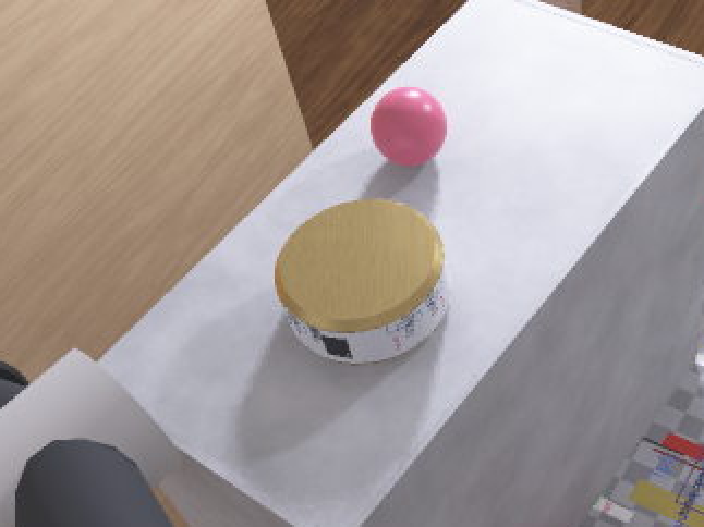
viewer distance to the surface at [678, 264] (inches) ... 25.9
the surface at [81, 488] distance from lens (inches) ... 14.8
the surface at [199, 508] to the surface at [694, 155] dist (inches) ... 14.0
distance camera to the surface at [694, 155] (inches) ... 23.4
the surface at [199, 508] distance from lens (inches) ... 23.1
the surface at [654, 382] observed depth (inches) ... 28.8
